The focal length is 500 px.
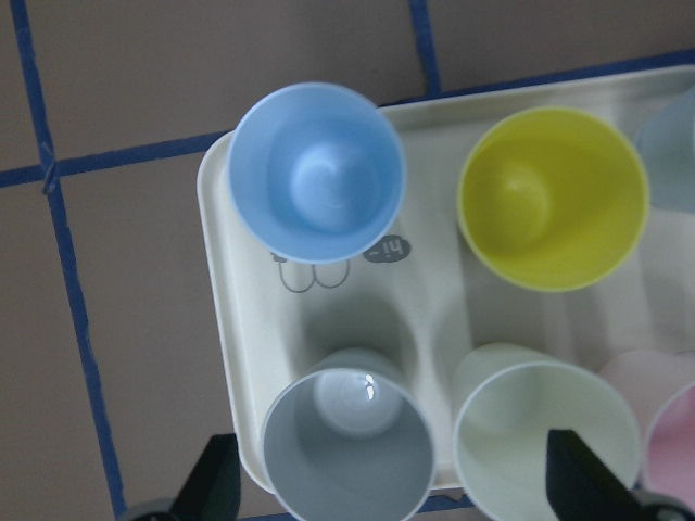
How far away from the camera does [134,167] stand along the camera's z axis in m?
0.302

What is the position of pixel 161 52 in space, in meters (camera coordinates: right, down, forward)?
(-0.112, -0.124, 0.298)

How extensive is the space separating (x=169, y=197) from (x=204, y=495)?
22.2 cm

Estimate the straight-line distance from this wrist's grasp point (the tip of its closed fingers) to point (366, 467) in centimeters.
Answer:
11.6

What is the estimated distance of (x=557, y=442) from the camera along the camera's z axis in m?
0.137

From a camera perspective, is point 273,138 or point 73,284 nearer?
point 273,138

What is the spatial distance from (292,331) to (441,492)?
130 millimetres

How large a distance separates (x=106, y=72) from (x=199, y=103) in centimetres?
6.0

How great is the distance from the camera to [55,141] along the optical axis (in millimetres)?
305

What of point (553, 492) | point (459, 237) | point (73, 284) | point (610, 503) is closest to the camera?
point (610, 503)

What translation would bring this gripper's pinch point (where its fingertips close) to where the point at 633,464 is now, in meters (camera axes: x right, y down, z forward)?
(0.103, 0.025, 0.044)

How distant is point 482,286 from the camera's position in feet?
0.944

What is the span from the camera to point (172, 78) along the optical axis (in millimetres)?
298

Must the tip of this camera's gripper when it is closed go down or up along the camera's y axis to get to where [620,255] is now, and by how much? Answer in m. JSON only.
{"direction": "up", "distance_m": 0.060}

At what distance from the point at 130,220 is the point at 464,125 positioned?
20.4 centimetres

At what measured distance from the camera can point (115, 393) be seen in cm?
31.2

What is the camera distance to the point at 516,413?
0.275m

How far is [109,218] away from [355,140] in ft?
0.523

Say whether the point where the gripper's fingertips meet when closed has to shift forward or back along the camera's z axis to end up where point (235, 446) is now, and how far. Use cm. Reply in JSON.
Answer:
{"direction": "back", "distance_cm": 1.9}

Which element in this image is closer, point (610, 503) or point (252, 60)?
point (610, 503)

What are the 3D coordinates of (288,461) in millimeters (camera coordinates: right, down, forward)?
(-30, 97, 245)

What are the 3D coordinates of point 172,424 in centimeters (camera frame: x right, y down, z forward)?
(-11.0, 10.0, 31.0)

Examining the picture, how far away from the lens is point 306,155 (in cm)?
28.9

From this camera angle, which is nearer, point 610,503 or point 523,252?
point 610,503

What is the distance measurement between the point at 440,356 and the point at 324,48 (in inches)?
7.50

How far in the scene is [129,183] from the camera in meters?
0.303

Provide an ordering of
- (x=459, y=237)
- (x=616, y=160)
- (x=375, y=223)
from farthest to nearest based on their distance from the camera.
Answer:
(x=459, y=237) > (x=375, y=223) > (x=616, y=160)
